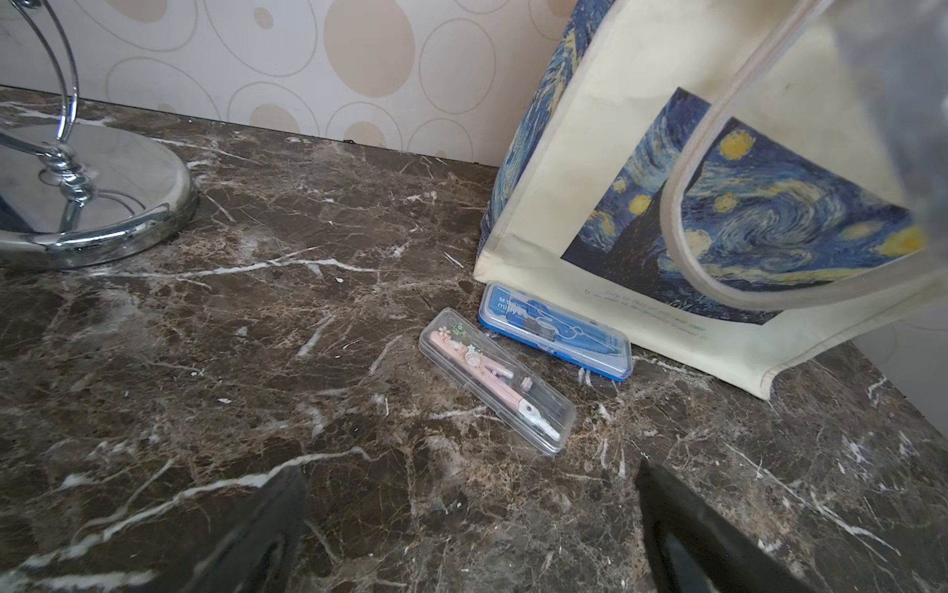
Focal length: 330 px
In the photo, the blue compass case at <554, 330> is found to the right of the gripper.
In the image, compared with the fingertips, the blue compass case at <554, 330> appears higher.
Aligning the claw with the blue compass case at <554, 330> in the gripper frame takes 8.1 centimetres right and 8.4 centimetres down.
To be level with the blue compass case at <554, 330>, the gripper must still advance 20.9 centimetres.
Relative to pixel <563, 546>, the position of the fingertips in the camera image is higher.
